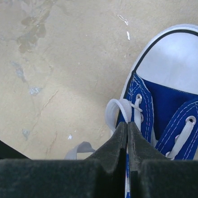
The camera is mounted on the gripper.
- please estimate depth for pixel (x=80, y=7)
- 24.4 centimeters
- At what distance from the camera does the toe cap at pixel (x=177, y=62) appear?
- 15.1 centimeters
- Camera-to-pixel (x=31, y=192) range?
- 3.3 centimeters
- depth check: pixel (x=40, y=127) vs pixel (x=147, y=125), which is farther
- Pixel (x=40, y=127)
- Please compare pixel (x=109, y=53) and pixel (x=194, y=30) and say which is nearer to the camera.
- Pixel (x=194, y=30)
